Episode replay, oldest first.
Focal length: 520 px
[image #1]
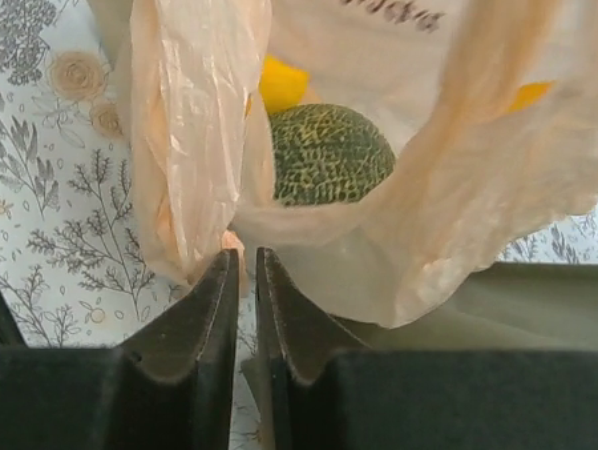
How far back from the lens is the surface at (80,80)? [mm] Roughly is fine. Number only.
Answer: 363
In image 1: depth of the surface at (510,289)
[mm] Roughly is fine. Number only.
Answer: 365
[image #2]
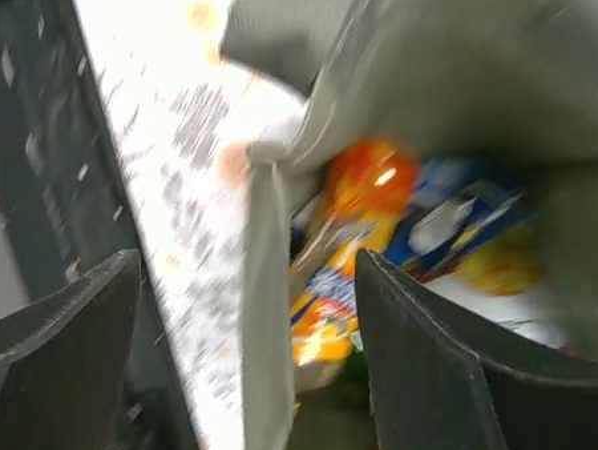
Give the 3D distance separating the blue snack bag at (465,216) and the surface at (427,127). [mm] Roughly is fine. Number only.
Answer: 83
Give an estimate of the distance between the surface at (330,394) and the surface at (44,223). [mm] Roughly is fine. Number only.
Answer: 312
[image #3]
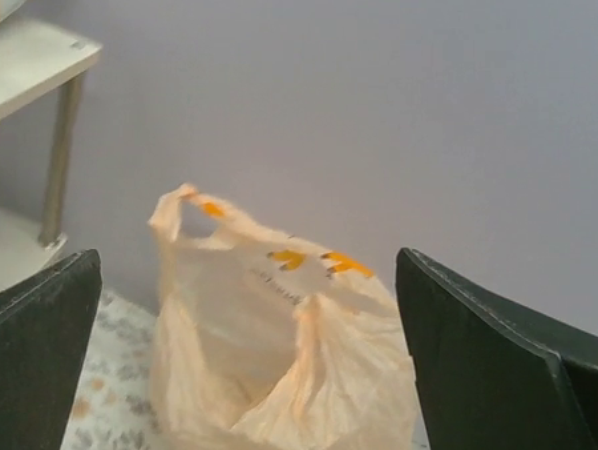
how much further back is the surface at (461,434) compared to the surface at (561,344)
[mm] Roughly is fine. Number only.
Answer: 22
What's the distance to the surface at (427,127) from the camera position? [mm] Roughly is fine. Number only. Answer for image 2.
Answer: 358
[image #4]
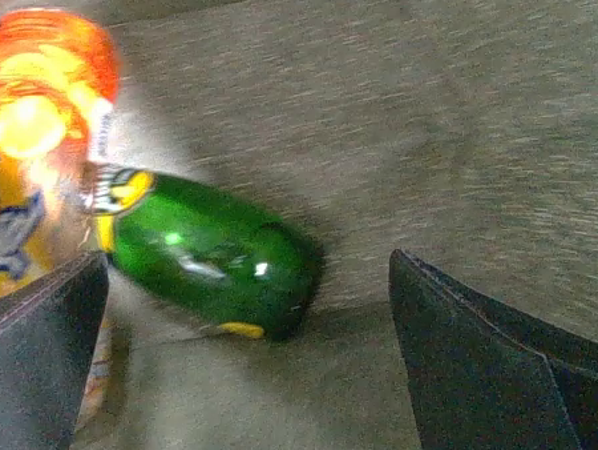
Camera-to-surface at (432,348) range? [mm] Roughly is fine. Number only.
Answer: 117
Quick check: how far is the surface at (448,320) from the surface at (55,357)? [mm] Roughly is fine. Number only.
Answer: 81
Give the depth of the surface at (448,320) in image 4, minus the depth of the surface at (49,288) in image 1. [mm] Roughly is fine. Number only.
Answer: -218
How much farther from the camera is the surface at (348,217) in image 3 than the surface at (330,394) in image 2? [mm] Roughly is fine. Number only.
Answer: 187
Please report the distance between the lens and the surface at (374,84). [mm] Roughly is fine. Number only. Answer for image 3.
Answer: 550
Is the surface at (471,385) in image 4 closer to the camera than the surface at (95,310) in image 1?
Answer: Yes.
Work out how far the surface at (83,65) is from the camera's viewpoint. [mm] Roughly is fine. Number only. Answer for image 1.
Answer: 367
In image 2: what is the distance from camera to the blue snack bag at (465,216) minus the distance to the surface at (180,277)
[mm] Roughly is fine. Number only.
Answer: -91
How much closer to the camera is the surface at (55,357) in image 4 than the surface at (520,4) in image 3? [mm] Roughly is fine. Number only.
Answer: 376
